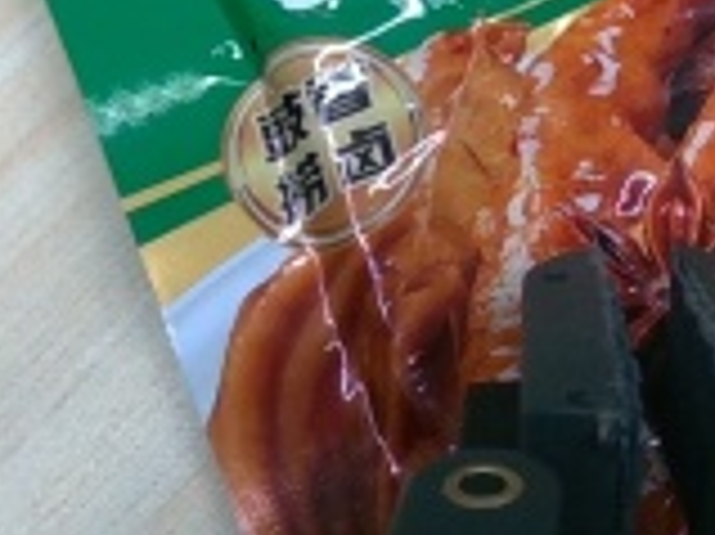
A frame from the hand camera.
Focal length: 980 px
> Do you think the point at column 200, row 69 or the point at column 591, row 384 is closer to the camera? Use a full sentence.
Between the point at column 200, row 69 and the point at column 591, row 384, the one closer to the camera is the point at column 591, row 384.
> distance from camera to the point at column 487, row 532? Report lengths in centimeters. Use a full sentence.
The point at column 487, row 532 lies at roughly 6.3 cm from the camera.
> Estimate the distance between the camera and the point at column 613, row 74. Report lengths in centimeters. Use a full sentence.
The estimated depth of the point at column 613, row 74 from the camera is 11.7 cm.
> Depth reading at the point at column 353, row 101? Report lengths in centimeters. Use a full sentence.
Along the camera's viewing axis, the point at column 353, row 101 is 12.2 cm out.
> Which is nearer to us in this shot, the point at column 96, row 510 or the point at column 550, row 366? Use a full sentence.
Checking the point at column 96, row 510 against the point at column 550, row 366, the one with less depth is the point at column 550, row 366.
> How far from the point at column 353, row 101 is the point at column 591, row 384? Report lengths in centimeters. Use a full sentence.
The point at column 591, row 384 and the point at column 353, row 101 are 5.9 cm apart.
